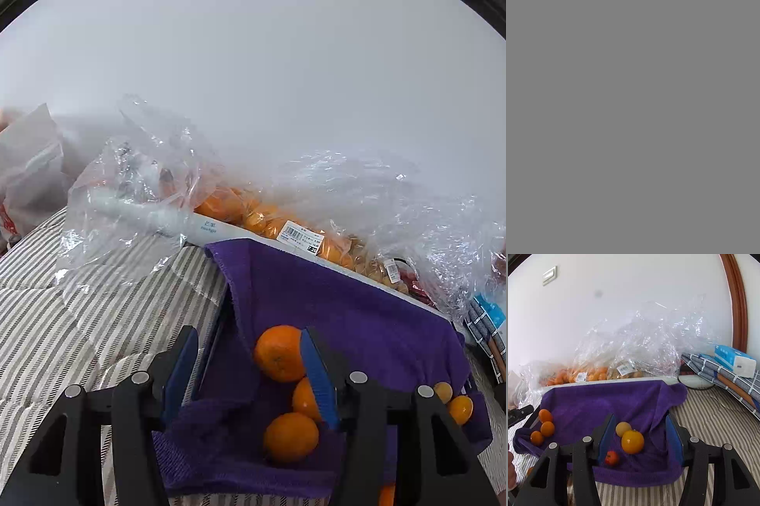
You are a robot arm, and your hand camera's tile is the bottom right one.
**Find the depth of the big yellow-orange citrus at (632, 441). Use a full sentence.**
The camera depth at the big yellow-orange citrus at (632, 441) is 14.2 centimetres.

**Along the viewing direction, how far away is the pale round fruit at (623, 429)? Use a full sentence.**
The pale round fruit at (623, 429) sits 17.3 centimetres from the camera.

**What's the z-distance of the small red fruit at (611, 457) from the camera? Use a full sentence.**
The distance from the camera to the small red fruit at (611, 457) is 13.4 centimetres.

